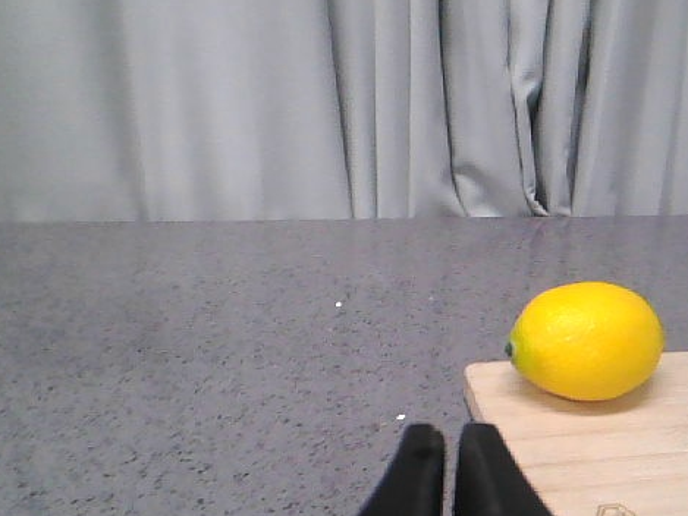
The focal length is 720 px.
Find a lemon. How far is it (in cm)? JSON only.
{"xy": [587, 339], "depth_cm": 37.3}
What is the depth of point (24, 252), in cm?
61.5
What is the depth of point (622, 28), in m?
0.699
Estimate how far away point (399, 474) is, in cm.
9.4
